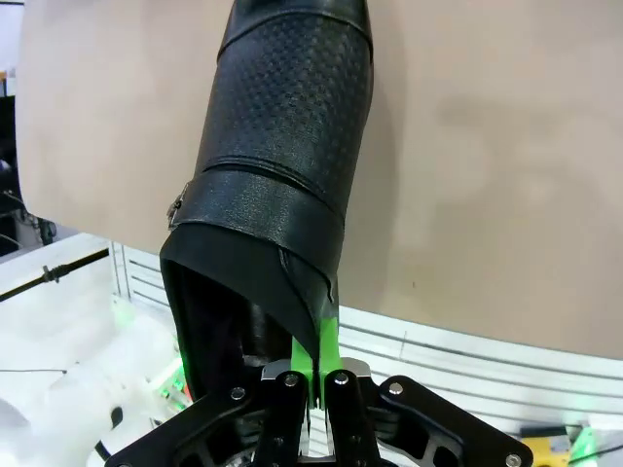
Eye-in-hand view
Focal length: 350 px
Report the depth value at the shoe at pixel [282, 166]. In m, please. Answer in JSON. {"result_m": 0.124}
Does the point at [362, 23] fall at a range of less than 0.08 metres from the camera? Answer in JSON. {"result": false}
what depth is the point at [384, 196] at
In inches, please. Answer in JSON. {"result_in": 9.2}
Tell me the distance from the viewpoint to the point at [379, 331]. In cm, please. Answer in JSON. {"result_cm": 42.1}
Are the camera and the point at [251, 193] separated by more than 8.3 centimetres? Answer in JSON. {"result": true}
